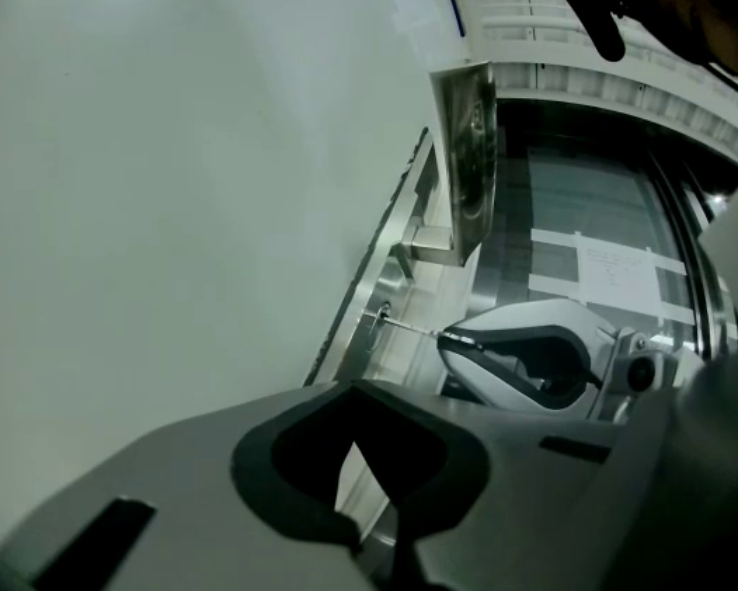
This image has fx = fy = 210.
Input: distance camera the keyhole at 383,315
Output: 15.7 cm
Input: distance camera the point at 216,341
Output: 6.6 cm
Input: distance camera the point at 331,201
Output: 10.0 cm
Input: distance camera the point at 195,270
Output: 5.4 cm
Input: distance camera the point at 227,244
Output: 6.2 cm
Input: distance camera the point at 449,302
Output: 24.8 cm
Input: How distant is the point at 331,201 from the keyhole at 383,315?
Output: 9.0 cm
